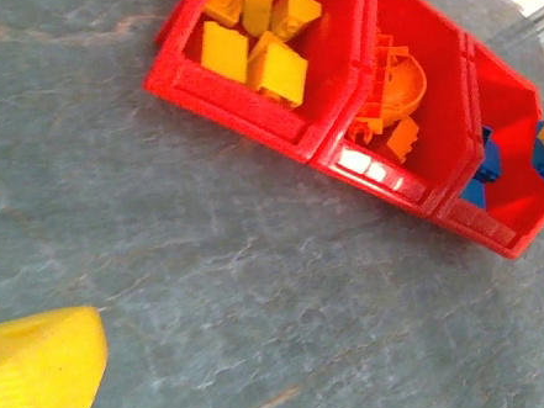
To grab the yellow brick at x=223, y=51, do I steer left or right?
left

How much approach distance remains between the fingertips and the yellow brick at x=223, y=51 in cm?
24.8cm

